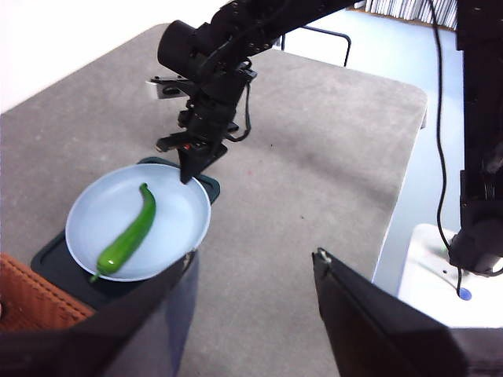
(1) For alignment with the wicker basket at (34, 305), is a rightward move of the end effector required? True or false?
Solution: false
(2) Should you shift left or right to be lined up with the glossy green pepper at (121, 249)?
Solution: Should be left.
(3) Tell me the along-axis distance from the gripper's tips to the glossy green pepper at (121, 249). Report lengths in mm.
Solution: Around 329 mm to go.
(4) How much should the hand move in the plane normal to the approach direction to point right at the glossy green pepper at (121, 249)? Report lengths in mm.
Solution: Go 189 mm to the left and 180 mm down.
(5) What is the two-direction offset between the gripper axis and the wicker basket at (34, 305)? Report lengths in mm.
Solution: Aligning the claw with the wicker basket at (34, 305) in gripper coordinates takes 269 mm to the left and 211 mm down.
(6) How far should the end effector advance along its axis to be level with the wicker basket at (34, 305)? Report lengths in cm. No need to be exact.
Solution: Approx. 25 cm.
